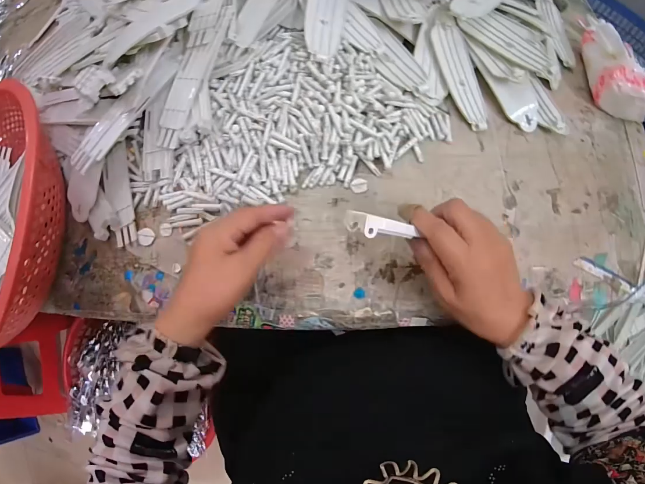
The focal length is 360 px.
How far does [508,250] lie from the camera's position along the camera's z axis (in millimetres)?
269

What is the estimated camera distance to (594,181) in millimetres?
388

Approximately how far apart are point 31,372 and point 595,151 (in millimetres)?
1936

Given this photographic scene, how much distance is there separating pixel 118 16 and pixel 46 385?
1550mm

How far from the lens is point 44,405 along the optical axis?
111.9 cm

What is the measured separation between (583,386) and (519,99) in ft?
1.156

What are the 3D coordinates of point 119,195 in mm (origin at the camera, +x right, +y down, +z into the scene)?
(-256, -58, 396)

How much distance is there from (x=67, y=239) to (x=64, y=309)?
0.312ft

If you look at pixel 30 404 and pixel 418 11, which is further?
pixel 30 404

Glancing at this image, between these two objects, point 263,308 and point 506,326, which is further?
point 263,308

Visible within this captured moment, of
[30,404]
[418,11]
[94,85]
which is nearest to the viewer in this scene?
[94,85]

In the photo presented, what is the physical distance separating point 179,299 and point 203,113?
0.207 m

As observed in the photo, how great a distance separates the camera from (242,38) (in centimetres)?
38.5

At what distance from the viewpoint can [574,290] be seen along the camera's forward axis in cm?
35.9

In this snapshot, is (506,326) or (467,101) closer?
(506,326)

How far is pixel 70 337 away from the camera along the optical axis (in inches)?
32.57

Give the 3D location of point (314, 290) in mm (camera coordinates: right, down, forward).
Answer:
(-8, 50, 373)

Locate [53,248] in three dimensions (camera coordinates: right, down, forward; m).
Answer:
(-0.326, 0.008, 0.343)

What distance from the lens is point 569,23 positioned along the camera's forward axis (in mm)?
441

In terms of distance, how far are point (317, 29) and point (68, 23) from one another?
19.76 inches

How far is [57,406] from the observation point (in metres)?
1.074

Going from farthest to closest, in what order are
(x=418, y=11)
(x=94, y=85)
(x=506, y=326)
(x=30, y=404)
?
(x=30, y=404) → (x=418, y=11) → (x=94, y=85) → (x=506, y=326)

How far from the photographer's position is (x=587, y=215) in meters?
0.377
